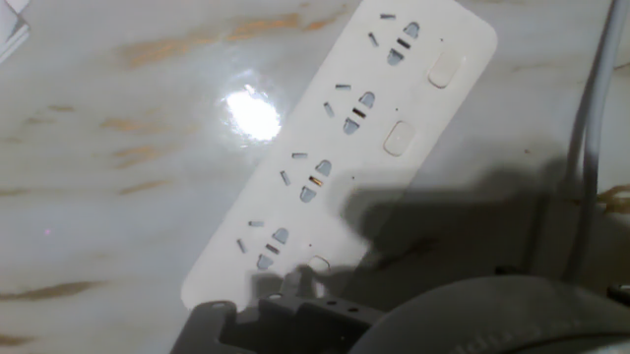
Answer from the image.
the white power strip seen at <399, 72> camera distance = 23 cm.
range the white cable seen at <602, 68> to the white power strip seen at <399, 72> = 13 cm.
